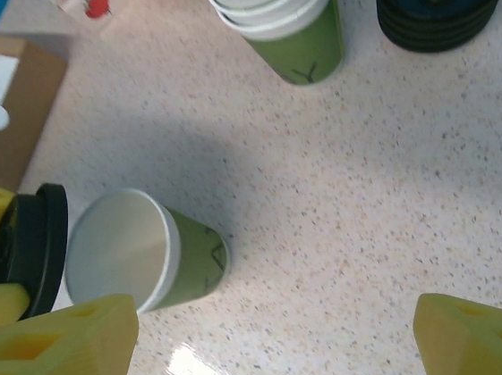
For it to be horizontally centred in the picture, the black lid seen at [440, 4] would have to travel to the left.
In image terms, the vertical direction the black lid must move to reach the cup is down.
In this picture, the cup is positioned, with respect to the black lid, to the left.
